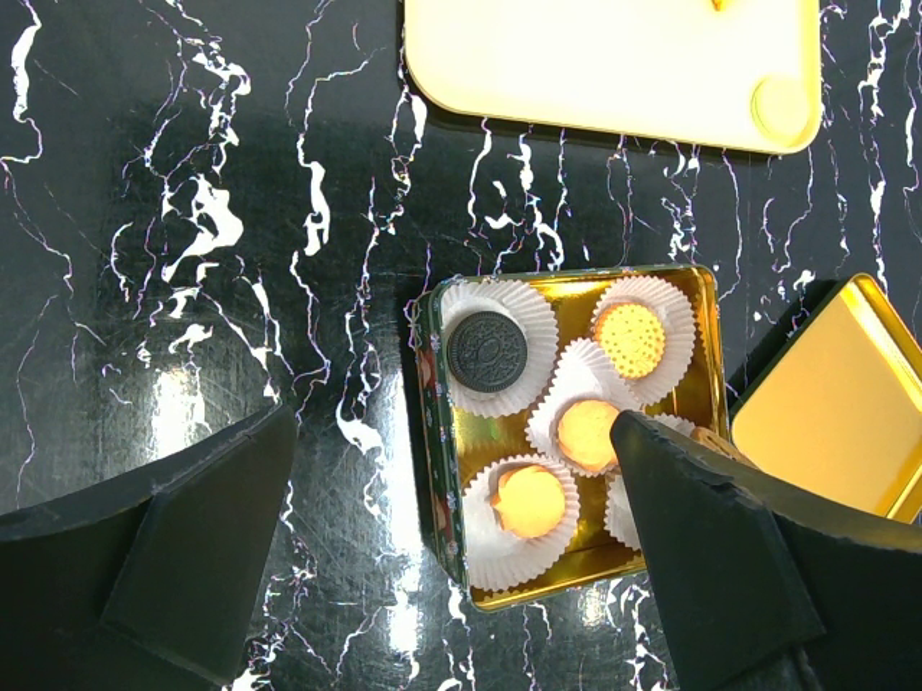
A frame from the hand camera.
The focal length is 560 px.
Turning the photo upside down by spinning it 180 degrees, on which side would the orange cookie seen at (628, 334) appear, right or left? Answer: left
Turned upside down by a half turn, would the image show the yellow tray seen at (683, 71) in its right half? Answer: no
